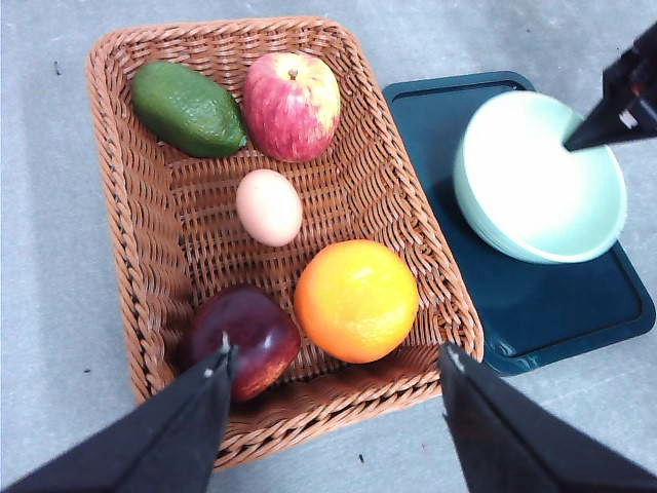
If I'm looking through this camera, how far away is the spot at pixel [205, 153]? 34.2 cm
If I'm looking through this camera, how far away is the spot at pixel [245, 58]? 37.0 cm
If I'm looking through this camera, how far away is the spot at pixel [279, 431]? 23.9 cm
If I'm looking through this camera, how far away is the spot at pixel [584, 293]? 38.4 cm
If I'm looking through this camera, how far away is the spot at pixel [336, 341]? 27.3 cm
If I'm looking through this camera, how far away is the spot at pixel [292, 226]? 31.4 cm
